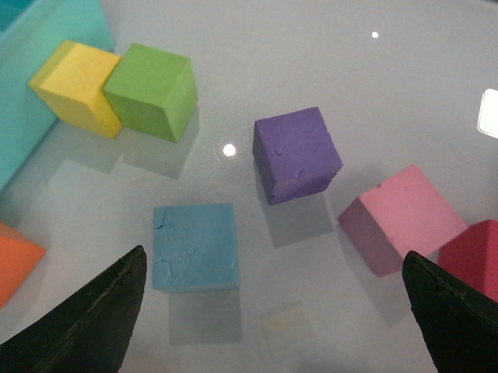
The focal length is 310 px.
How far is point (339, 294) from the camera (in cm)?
26.4
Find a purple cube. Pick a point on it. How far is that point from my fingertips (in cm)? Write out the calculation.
Where the fingertips would meet: pixel (273, 259), depth: about 10.0 cm
Purple cube: pixel (296, 155), depth: about 24.5 cm
Ahead = object depth - fingertip depth = 24.5 - 10.0 = 14.5 cm
Right of the fingertips: about 3.0 cm
Down from the fingertips: about -5.0 cm
Distance = sqrt(ahead^2 + right^2 + down^2) = sqrt(14.5^2 + 3.0^2 + (-5.0)^2) = 15.6 cm
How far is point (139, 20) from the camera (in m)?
0.38
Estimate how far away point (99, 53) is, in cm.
28.3
